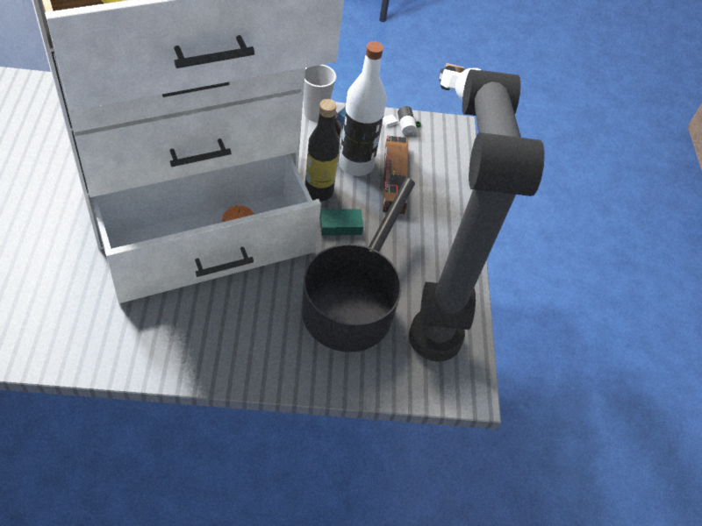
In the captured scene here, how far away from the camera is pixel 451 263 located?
3.834ft

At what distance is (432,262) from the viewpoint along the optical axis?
4.889 feet

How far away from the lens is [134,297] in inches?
53.47

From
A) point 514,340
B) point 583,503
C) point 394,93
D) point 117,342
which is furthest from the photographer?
point 394,93

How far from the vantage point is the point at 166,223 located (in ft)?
4.819

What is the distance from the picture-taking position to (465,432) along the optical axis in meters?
2.116

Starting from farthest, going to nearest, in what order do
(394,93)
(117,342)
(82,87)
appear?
(394,93) → (117,342) → (82,87)

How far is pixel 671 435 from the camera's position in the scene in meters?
2.178

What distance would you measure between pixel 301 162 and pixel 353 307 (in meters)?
0.372

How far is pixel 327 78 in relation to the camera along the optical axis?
5.412 ft

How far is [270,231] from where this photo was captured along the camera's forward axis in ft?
4.459

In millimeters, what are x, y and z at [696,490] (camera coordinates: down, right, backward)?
(617, 936, -2086)

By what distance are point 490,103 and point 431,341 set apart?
43.0 cm

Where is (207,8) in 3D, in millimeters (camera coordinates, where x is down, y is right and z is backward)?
(-315, -177, -951)

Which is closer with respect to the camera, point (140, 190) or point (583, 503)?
point (140, 190)

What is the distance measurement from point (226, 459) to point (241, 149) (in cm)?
97.4

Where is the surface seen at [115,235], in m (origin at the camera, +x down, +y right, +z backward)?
(-0.052, -0.440, -1.439)

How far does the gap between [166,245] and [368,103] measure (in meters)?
0.468

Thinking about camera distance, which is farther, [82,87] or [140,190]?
[140,190]

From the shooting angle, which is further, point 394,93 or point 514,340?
point 394,93

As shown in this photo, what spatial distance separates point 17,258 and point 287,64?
2.187 feet

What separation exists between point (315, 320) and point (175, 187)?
36.3cm

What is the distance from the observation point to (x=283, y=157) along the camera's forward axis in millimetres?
1457
